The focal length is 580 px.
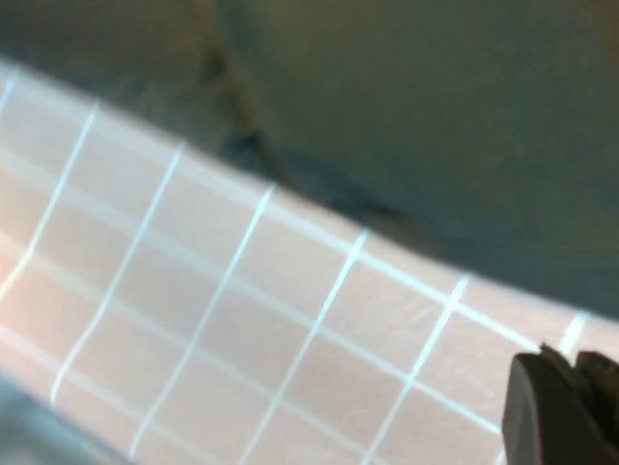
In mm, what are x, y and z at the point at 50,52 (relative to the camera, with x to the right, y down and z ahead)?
(-126, -87, 295)

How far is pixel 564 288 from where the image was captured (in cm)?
24.0

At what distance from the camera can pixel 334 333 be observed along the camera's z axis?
0.259 metres

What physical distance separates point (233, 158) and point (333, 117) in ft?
0.163

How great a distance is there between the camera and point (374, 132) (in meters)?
0.259

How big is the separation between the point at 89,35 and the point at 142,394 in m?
0.173

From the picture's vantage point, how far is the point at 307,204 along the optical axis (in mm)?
264

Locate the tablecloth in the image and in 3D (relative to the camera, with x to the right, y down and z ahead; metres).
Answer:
[176, 278], at (-0.062, 0.021, 0.275)

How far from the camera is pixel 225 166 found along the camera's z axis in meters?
0.273

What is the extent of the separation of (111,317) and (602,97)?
0.240 metres

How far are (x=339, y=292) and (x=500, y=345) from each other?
7.3 cm

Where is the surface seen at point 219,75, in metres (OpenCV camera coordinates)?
(-0.041, -0.072, 0.276)

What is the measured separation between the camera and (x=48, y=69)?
0.968 ft

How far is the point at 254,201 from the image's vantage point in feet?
0.883

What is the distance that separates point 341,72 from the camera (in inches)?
10.40

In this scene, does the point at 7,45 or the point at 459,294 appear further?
the point at 7,45
